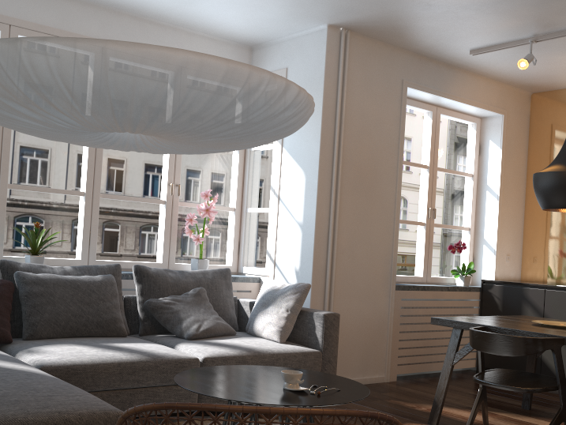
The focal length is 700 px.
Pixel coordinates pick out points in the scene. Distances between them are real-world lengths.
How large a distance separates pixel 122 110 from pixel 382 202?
3750 millimetres

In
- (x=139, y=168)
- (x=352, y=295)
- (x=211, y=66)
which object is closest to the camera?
(x=211, y=66)

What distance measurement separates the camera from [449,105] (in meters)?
6.60

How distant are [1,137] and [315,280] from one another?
2.48 metres

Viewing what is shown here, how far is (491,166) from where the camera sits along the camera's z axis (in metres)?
6.95

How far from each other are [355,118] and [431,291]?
5.66 feet

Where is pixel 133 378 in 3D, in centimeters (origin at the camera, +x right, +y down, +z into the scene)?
(-80, 89, 369)

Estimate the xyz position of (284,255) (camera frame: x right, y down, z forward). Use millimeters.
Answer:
(12, 344, 5567)

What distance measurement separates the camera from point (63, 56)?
2.09 metres

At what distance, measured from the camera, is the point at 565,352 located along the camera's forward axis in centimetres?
596

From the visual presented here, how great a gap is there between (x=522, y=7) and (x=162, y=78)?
11.4 ft

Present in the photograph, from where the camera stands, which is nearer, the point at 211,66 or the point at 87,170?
the point at 211,66

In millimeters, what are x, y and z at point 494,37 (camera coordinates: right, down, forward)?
(1632, -1349, 5502)

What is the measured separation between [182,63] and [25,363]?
1.90 metres

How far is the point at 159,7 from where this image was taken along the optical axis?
17.1ft

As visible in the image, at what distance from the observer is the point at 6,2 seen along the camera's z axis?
4.77 metres

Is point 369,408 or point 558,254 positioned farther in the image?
point 558,254

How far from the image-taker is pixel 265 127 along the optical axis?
260 centimetres

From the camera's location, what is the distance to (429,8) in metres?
4.94

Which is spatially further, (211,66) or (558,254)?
(558,254)

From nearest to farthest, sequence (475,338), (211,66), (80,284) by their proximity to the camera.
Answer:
(211,66), (475,338), (80,284)

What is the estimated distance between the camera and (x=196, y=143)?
273cm

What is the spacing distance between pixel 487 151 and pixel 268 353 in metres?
3.72
